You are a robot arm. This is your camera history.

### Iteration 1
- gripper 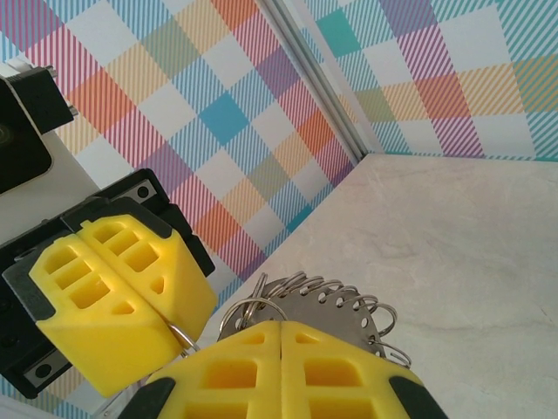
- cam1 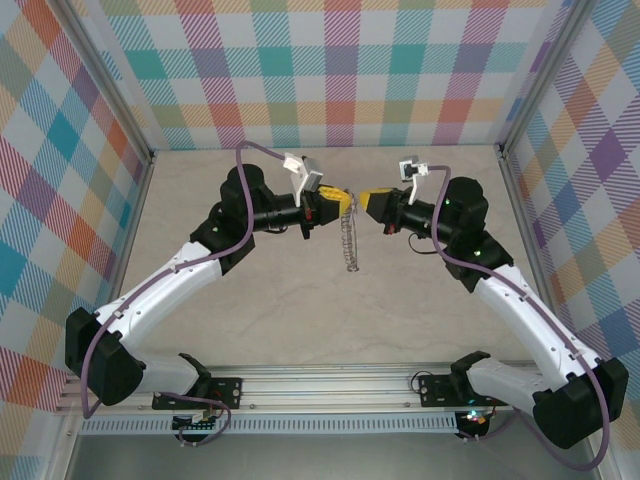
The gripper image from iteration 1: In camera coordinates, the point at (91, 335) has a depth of 9.7 cm.
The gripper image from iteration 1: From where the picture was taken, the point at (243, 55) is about 76.0 cm away.

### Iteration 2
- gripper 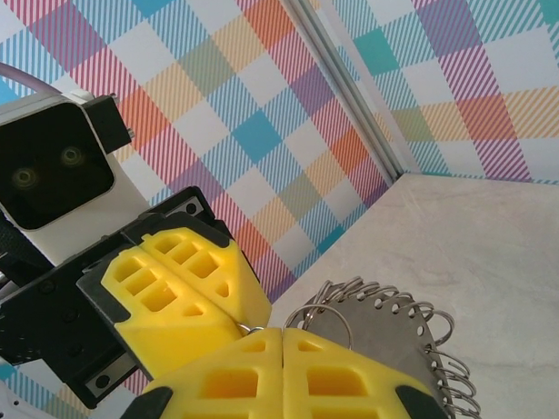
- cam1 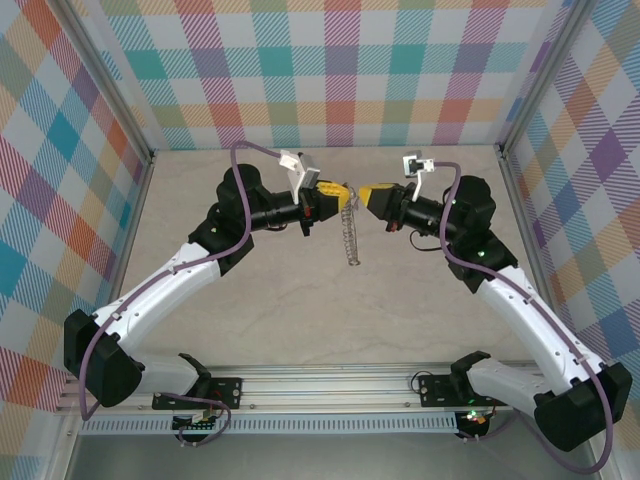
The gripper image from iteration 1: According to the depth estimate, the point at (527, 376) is 35.1 cm from the camera.
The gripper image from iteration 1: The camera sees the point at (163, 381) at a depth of 6.2 cm.
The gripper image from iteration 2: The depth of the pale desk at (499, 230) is 58.0 cm.
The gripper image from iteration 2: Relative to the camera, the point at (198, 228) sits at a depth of 14.6 cm.
